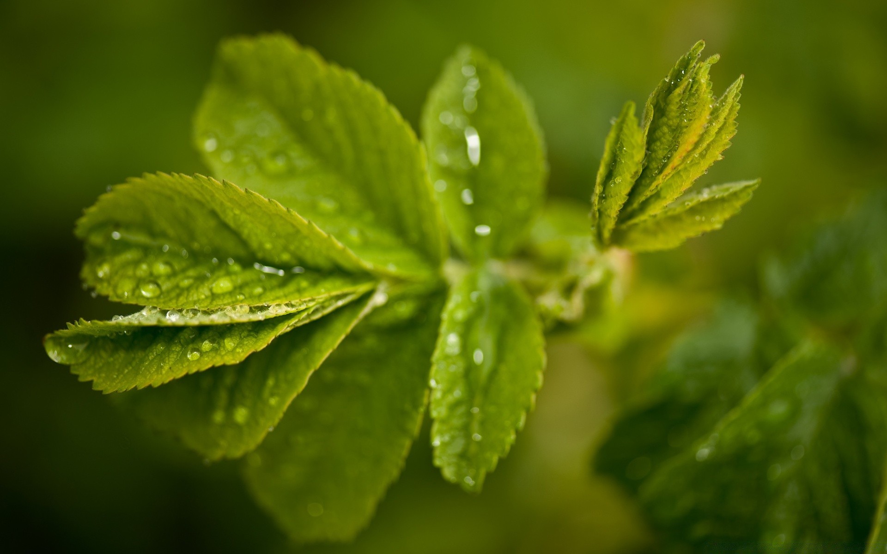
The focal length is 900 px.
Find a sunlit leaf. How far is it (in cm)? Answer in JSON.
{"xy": [349, 426], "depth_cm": 9.8}
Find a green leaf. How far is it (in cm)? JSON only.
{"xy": [168, 344], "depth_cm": 8.2}
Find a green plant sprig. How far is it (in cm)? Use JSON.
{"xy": [369, 268], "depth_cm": 9.1}
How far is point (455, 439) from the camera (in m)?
0.088
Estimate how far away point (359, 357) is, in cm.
9.8
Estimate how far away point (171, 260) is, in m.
0.088
